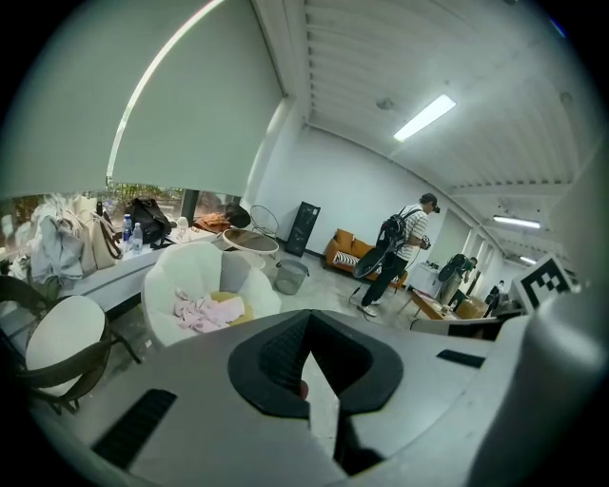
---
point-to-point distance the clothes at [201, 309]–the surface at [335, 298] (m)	1.59
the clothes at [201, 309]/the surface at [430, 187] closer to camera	clothes at [201, 309]
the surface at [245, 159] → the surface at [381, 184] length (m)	2.73
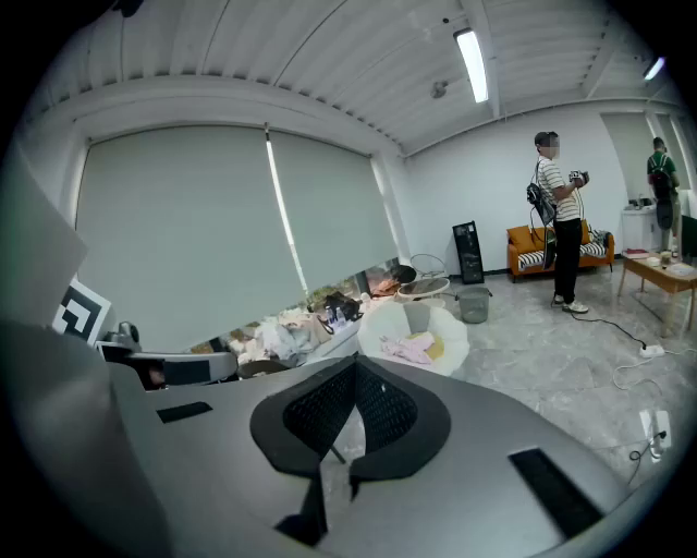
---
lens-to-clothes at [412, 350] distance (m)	1.00
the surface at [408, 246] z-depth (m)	2.52
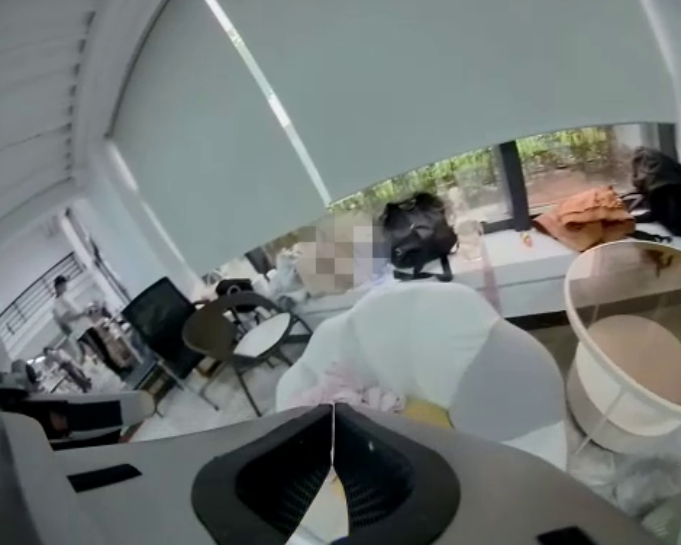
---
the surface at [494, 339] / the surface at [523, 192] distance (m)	0.70
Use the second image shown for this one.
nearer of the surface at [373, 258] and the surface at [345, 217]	surface at [345, 217]
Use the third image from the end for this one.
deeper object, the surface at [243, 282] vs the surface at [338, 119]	surface at [338, 119]
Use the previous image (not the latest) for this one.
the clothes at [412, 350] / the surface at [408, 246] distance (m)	1.87
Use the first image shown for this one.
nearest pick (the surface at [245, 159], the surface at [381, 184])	surface at [245, 159]
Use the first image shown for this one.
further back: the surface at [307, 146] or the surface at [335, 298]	surface at [307, 146]
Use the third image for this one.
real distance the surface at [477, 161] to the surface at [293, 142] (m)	0.86
